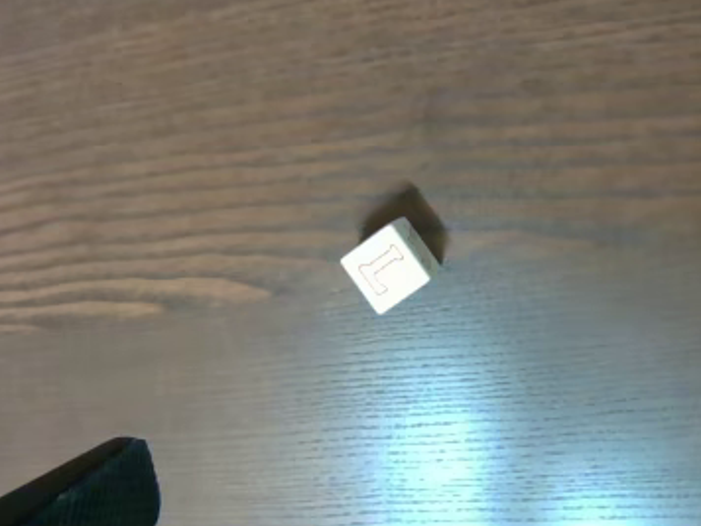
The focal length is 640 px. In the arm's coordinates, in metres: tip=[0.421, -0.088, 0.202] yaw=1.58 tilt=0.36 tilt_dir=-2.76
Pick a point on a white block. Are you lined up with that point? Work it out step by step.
White block: at (390, 264)
Where the gripper would land: (499, 268)
Offset right in the picture ≈ -0.046 m
Offset up in the picture ≈ 0.004 m
Picture right, in the arm's axes = (cos(yaw), sin(yaw)) = (cos(1.58), sin(1.58)) = (-0.009, 1.000)
Picture up, in the arm's axes = (-sin(yaw), cos(yaw)) = (-1.000, -0.009)
Move = offset right × picture right + offset up × picture up = -0.046 × (-0.009, 1.000) + 0.004 × (-1.000, -0.009) = (-0.004, -0.046) m
Target = tip + move = (0.421, -0.088) + (-0.004, -0.046) = (0.417, -0.134) m
Length of the move = √((-0.004)² + (-0.046)²) = 0.046 m
Lined up (within 0.02 m)? 0.046 ≥ 0.02, so no
